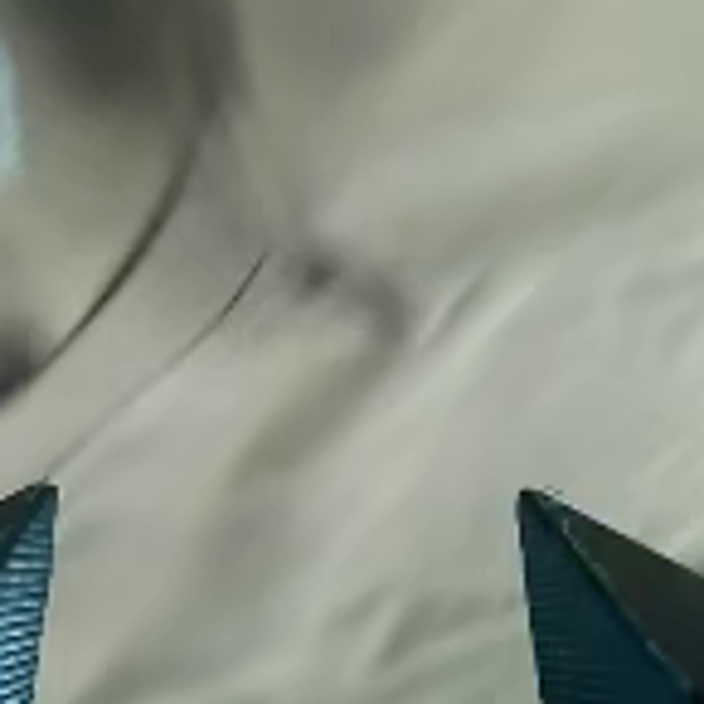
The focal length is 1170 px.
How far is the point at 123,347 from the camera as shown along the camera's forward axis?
0.737 ft

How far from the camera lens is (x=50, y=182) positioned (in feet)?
0.631

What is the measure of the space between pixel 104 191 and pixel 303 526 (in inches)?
4.68

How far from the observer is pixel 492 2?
203 mm

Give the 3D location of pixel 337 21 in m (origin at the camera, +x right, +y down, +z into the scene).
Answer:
(-0.002, -0.055, 0.193)

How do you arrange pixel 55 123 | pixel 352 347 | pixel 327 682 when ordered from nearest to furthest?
pixel 55 123 < pixel 352 347 < pixel 327 682

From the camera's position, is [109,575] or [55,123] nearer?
[55,123]

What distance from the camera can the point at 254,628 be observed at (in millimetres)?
310

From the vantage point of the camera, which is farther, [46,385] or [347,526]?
[347,526]

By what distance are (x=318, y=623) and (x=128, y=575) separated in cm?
6.8

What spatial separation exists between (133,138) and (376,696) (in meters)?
0.223

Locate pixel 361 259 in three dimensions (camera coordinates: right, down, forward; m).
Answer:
(0.002, -0.018, 0.234)

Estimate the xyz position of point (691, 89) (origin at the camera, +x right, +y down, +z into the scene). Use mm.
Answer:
(68, -53, 238)

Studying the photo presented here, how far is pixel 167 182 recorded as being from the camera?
0.202 metres

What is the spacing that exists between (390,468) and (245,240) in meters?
0.089

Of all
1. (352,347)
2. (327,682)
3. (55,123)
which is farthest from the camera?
(327,682)

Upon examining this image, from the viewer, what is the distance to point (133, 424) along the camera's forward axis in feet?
0.788

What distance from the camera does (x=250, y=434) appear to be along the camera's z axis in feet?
0.843

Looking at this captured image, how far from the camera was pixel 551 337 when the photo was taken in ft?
0.905

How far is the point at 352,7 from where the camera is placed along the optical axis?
0.192 metres

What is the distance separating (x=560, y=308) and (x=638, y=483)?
89 mm

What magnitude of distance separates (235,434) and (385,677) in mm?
133

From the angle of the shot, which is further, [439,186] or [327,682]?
[327,682]
